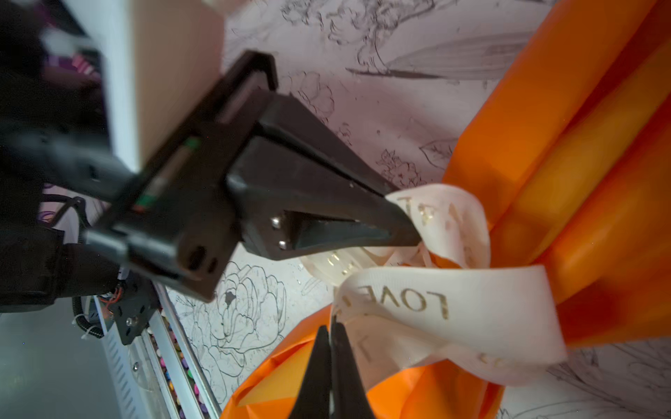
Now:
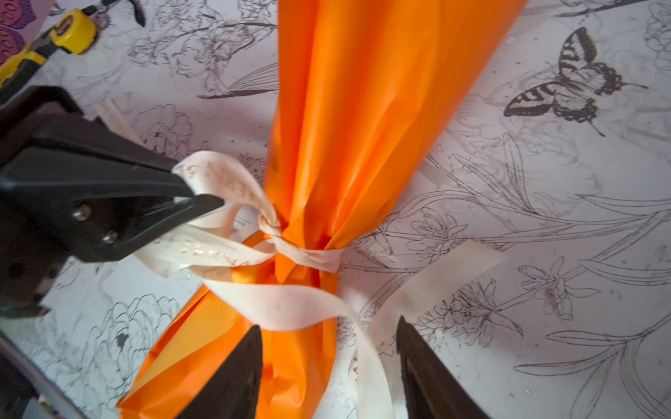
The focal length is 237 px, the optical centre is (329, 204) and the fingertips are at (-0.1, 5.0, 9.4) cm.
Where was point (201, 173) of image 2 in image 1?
[438, 220]
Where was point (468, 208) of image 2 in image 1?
out of view
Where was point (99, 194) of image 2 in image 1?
[309, 209]
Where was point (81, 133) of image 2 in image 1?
[302, 127]
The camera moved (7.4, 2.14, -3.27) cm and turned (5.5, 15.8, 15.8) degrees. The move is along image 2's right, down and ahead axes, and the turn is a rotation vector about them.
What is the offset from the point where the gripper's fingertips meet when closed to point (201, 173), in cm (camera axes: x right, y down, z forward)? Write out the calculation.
In image 1: (438, 220)
Lens distortion: small
With the camera's turn undone = (438, 220) rotated by (-5.5, -15.8, -15.8) degrees = (370, 221)
Shift in x = 370 − 201 = 169 px
Pixels from centre = 370 − 329 = 41 px
Depth = (focal length × move right − pixels from centre × move ahead) ÷ shift = (237 × 7.4 − 41 × (-3.27)) ÷ 169 = (1753.8 − (-134.07)) ÷ 169 = 1887.87 ÷ 169 = 11.2 cm
Right of the camera ≈ -6.1 cm
Down from the camera ≈ -1.3 cm
From the fingertips = (right, down, depth) − fingertips = (-6.1, -1.3, 11.2) − (-0.1, 5.0, 9.4) = (-6.0, -6.3, 1.8) cm
Between the fingers? no
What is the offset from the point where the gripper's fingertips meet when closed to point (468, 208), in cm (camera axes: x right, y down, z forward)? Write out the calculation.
In image 1: out of view, so can't triangulate
Depth ≈ 18.7 cm
Right of the camera = (x − centre x) × depth ÷ focal length = (468 − 329) × 18.7 ÷ 237 = 11.0 cm
Down from the camera = (y − centre y) × depth ÷ focal length = (208 − 204) × 18.7 ÷ 237 = 0.3 cm
From the fingertips = (right, down, depth) − fingertips = (11.0, 0.3, 18.7) − (-0.1, 5.0, 9.4) = (11.1, -4.7, 9.3) cm
Between the fingers? no
